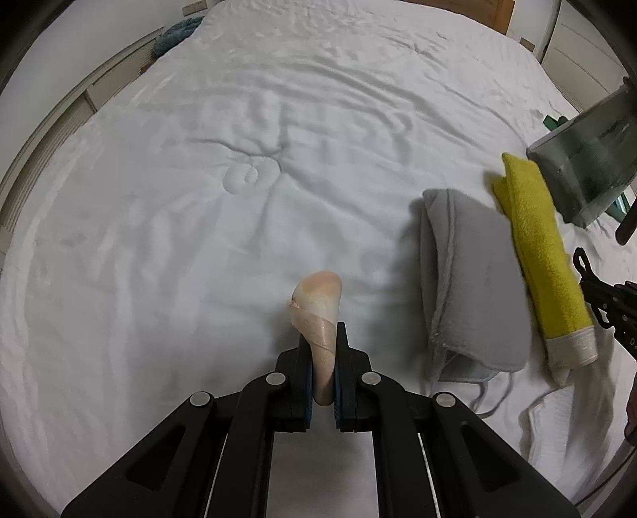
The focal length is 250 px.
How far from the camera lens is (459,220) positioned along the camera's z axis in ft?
0.357

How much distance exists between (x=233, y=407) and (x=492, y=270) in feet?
0.404

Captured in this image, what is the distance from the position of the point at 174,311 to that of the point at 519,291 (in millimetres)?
191

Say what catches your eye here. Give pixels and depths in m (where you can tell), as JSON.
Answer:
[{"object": "peach makeup puff", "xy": [318, 307], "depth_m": 0.097}, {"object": "bin", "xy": [589, 167]}, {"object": "yellow towel", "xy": [541, 255]}, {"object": "folded grey cloth", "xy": [473, 278], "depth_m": 0.093}]

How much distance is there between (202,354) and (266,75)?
311 mm

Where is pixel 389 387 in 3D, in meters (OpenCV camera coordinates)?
(0.024, 0.039, 0.072)

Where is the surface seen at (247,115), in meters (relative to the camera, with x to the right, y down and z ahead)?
(-0.068, -0.147, 0.193)

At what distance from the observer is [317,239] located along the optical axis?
0.143 metres

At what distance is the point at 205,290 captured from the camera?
0.425 ft

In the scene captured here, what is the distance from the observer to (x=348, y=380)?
7.8 cm

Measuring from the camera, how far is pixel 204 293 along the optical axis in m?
0.129

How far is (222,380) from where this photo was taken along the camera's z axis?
112mm

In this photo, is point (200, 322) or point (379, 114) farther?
point (379, 114)

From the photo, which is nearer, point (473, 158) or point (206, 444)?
point (206, 444)

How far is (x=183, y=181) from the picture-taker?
161mm

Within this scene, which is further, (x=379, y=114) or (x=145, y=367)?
(x=379, y=114)

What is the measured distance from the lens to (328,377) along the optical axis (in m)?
0.089

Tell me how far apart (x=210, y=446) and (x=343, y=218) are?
136 mm
